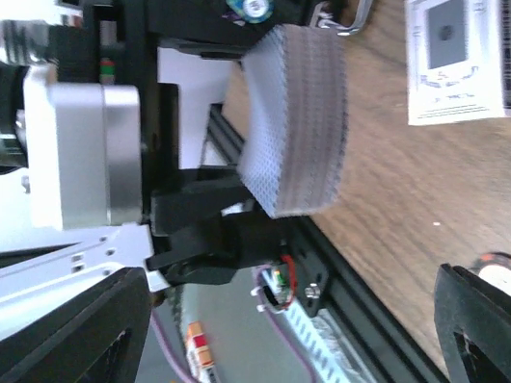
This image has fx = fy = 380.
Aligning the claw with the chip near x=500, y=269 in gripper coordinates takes 127mm to the right and 88mm down.
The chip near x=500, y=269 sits 186mm from the gripper's fingertips.
